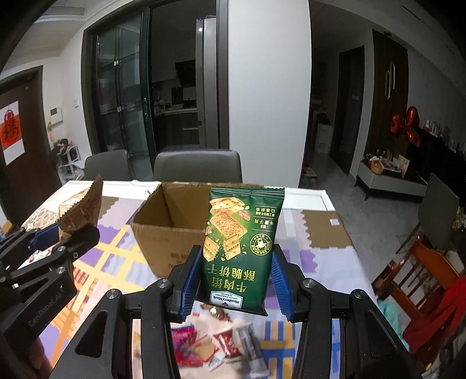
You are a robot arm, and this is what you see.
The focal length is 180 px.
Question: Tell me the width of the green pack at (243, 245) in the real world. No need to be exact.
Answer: 4 cm

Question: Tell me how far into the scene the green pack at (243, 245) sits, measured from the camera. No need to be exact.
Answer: 11 cm

